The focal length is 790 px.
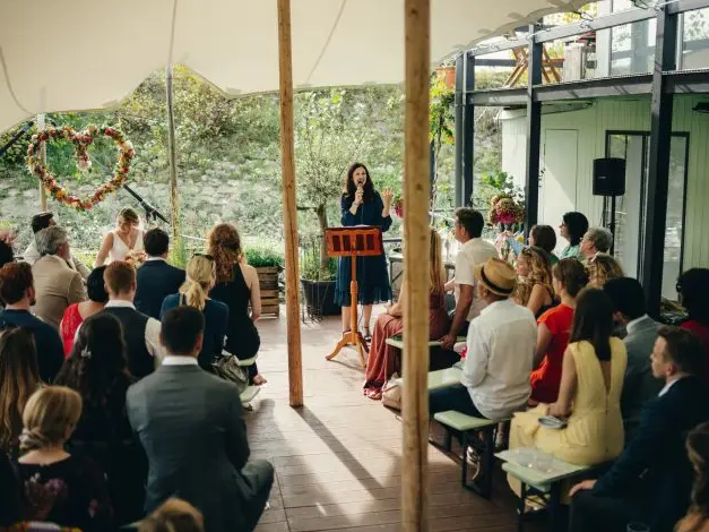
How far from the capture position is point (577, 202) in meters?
11.7

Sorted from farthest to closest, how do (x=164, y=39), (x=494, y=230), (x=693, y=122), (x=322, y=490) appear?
(x=494, y=230) → (x=693, y=122) → (x=164, y=39) → (x=322, y=490)

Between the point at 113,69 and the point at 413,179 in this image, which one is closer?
the point at 413,179

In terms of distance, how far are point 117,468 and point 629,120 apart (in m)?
8.86

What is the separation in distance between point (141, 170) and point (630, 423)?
15.8m

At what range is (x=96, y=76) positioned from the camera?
24.5ft

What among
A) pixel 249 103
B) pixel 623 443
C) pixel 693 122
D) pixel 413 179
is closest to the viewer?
pixel 413 179

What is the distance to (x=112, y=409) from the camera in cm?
361

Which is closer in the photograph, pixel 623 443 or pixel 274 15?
pixel 623 443

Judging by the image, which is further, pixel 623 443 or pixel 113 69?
pixel 113 69

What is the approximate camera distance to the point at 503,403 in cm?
472

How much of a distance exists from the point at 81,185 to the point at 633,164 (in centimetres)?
1265

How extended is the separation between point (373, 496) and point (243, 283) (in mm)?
2016

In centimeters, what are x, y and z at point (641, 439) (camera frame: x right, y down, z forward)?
(121, 73, 333)

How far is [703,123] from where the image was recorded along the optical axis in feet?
30.9

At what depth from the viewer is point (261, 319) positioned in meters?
9.60

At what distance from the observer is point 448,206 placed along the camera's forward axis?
1666 cm

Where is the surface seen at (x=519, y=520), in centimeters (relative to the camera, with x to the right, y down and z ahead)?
(85, 131, 408)

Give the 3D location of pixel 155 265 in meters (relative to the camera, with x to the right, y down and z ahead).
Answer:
(-1.35, 0.00, 5.36)

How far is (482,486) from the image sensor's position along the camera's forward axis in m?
4.75

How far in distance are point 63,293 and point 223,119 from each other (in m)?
13.8

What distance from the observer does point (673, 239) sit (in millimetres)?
10048

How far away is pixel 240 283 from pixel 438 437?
1858 mm
